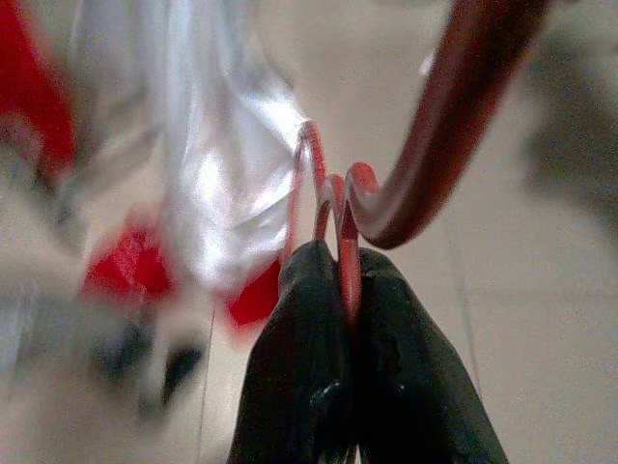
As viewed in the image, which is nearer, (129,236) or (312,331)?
(312,331)

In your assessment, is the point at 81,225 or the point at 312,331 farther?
the point at 81,225

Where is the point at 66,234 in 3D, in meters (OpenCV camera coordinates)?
(-0.597, 0.013, 0.950)

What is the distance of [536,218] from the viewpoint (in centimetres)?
93.3

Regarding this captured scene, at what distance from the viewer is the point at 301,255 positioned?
3.20 inches

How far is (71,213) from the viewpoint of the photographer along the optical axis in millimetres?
972

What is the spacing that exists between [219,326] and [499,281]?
62.7cm

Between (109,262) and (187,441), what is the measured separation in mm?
425

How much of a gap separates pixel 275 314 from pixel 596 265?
3.430ft

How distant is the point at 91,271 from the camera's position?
88.2 cm

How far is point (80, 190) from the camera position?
1.008 metres

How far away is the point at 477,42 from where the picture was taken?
0.061 m

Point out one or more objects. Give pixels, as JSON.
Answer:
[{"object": "thin red wire hanger", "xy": [333, 208]}]

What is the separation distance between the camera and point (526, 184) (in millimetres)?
980

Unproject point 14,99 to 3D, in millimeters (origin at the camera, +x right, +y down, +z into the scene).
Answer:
(-630, -279, 829)

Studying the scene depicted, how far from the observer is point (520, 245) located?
0.902 metres

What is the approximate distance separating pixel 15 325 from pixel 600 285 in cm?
104.7

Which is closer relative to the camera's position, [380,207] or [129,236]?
[380,207]
